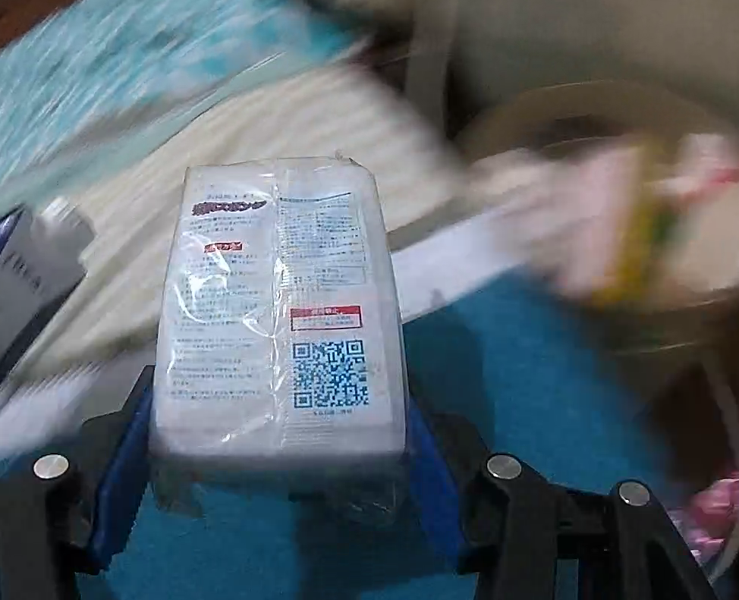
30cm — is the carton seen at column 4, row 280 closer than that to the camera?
Yes.
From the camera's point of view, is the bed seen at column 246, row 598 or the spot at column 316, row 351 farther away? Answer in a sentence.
The bed seen at column 246, row 598 is the farther one.
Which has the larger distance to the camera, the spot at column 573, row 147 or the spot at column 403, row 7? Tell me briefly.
Farther: the spot at column 403, row 7
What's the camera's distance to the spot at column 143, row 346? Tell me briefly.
Looks like 23cm.
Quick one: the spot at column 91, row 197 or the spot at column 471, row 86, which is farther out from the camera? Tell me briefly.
The spot at column 471, row 86, by depth.
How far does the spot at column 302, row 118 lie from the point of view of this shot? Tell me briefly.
37cm or so.
